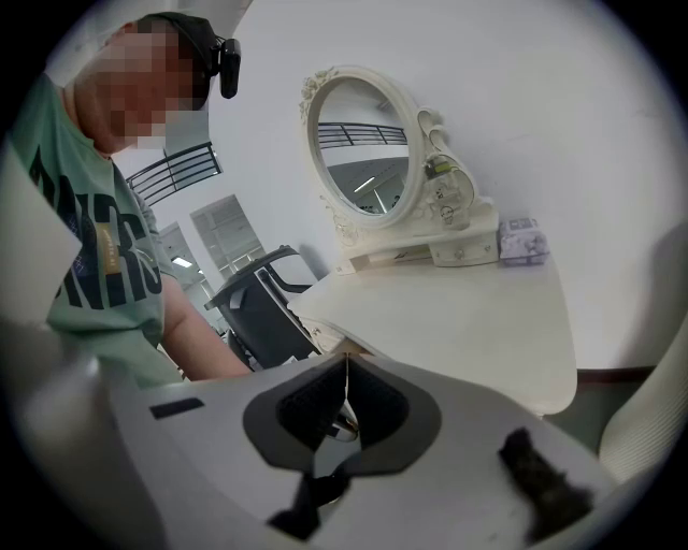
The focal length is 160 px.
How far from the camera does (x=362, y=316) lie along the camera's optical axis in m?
0.41

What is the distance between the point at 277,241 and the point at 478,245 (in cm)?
182.9

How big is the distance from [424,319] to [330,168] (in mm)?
761

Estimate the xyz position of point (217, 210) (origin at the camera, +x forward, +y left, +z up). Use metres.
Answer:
(2.293, 2.273, 1.160)

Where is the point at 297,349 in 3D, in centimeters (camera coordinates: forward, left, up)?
(98.4, 32.5, -48.5)

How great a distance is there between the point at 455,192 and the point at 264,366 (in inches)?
50.30

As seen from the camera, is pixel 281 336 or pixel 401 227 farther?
pixel 281 336

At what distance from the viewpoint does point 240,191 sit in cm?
186.4

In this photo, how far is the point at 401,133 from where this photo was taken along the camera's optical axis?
1.320 feet

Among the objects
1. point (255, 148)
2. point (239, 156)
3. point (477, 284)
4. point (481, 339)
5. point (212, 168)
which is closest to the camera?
point (481, 339)

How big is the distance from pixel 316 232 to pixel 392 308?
2.834 feet

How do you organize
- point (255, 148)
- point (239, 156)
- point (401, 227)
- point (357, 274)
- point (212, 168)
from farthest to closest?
point (212, 168) > point (239, 156) > point (255, 148) > point (357, 274) > point (401, 227)

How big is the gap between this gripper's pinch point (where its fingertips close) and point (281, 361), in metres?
1.07

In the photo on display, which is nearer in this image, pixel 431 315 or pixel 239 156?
pixel 431 315

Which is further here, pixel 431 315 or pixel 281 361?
pixel 281 361

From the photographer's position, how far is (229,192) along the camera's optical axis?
210.7cm

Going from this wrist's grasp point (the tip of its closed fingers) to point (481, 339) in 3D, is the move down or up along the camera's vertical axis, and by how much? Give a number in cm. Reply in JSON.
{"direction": "down", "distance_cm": 4.2}

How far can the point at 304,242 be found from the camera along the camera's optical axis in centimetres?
128.1

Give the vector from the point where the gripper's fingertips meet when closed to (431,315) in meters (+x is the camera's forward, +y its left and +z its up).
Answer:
(0.188, -0.174, -0.025)

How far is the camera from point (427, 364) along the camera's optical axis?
210mm

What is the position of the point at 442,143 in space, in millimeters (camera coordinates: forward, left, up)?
(329, -259, 361)

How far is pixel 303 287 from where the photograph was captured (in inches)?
42.53

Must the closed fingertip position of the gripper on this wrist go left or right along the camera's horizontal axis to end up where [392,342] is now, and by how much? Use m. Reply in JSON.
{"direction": "right", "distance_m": 0.094}

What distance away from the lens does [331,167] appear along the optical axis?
2.252 ft

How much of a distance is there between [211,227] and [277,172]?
2.90 metres

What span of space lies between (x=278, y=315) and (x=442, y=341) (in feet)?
3.10

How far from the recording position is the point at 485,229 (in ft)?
0.93
